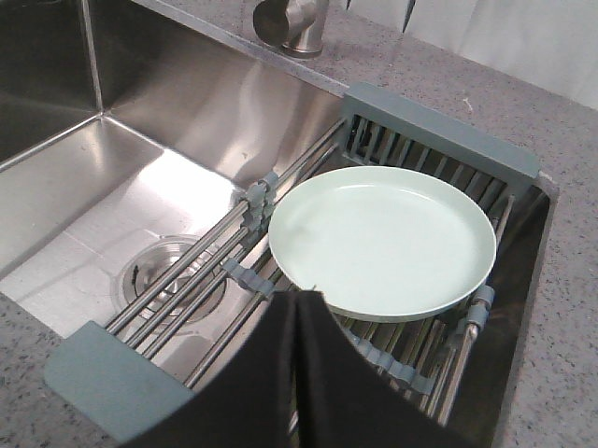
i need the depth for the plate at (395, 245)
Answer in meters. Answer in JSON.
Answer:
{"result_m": 0.374}
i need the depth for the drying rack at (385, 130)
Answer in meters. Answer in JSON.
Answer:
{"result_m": 0.448}
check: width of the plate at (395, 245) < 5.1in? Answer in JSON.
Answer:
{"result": false}
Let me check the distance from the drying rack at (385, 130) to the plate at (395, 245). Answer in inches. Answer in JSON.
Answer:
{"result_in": 5.1}
